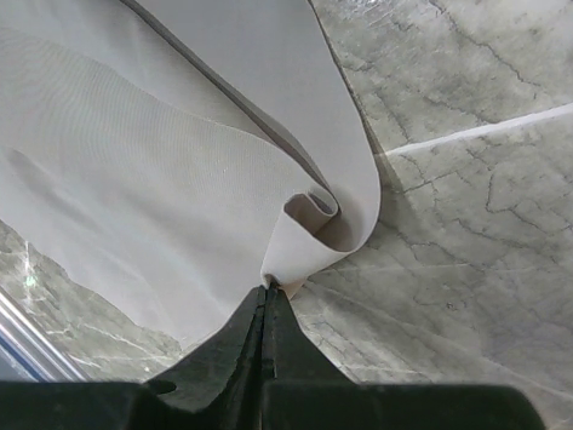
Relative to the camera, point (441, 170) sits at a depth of 4.5 inches.
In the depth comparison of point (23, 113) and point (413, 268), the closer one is point (413, 268).
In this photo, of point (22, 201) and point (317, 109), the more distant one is point (22, 201).
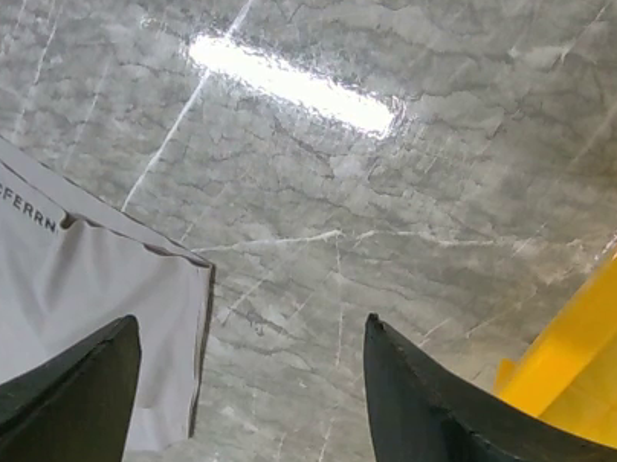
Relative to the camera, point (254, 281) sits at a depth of 11.1 inches.
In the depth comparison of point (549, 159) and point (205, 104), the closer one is point (549, 159).
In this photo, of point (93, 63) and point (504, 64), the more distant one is point (93, 63).
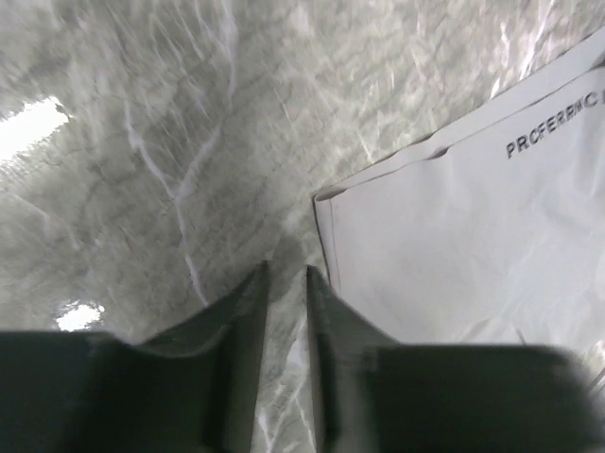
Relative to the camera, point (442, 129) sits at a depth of 6.8 inches.
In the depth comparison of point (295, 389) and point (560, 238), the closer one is point (295, 389).
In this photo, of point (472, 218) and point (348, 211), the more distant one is point (472, 218).
